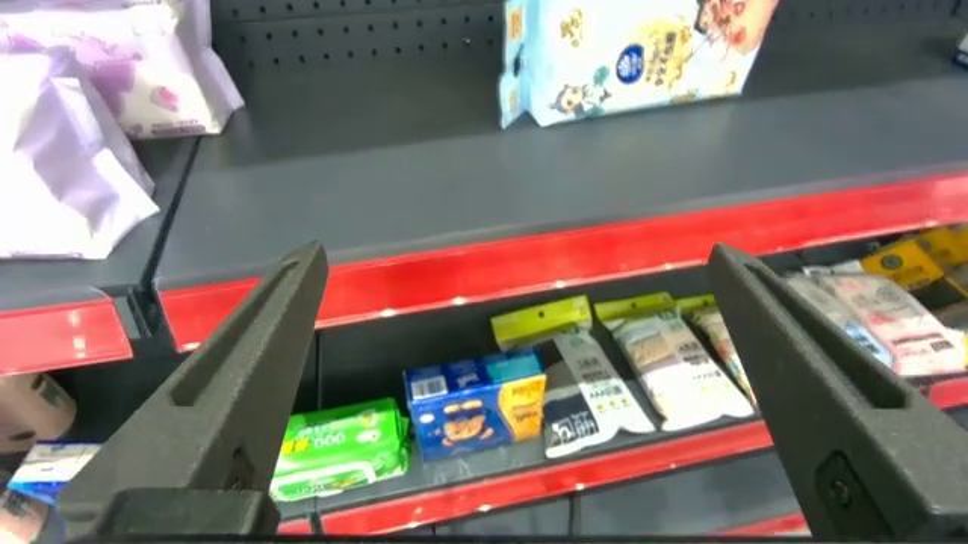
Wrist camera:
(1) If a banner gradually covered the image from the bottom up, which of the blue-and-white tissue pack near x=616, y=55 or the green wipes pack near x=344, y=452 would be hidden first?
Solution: The green wipes pack.
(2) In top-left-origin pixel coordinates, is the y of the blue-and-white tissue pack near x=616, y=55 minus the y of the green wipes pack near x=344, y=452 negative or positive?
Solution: Negative.
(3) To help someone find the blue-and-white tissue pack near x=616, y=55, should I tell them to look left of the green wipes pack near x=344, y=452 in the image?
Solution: No.
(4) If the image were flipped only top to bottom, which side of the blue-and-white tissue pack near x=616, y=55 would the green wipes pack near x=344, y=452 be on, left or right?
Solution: Left.
